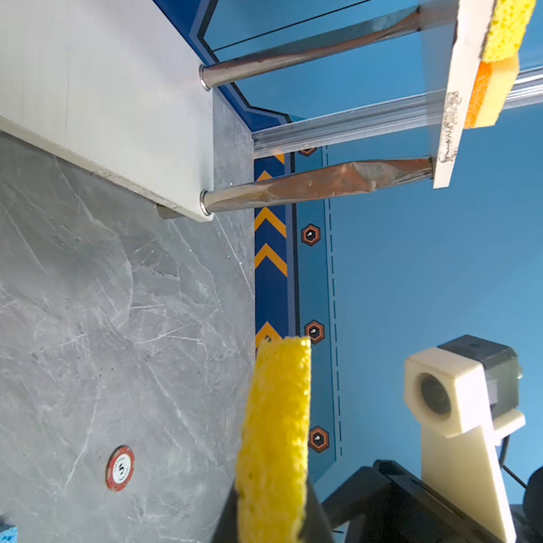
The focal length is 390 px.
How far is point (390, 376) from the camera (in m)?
0.750
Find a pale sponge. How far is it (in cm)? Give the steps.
Pixel: (272, 461)
Edge pixels: (236, 478), (307, 481)
Apparent span = √((307 − 236)² + (481 − 478)²) = 71 px
True span ≈ 1.6 cm
Distance = focal length × true span ÷ apparent span = 390 × 1.6 ÷ 71 = 8.8 cm
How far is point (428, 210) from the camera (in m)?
0.774
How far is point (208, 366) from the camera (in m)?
0.595
